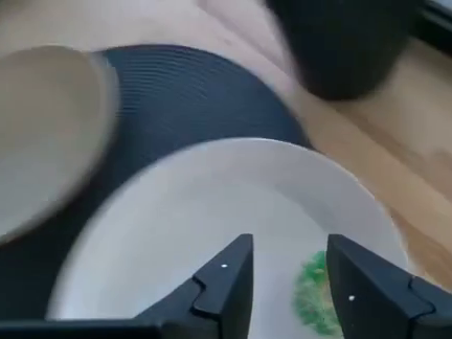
So is the tiny green donut at pixel column 315, row 293 left of the fingers, or right of them? Reply in plain English. -> Right for the tiny green donut at pixel column 315, row 293.
From the wrist camera's point of view, how high or low is the tiny green donut at pixel column 315, row 293 relative to the gripper's aim (mm)? No need to be exact. Reply in plain English. -> You need 56 mm down.
The tiny green donut at pixel column 315, row 293 — how far ahead of the fingertips along the approach axis (mm)? No need to be exact. Reply in plain English. -> The tiny green donut at pixel column 315, row 293 is 50 mm ahead.
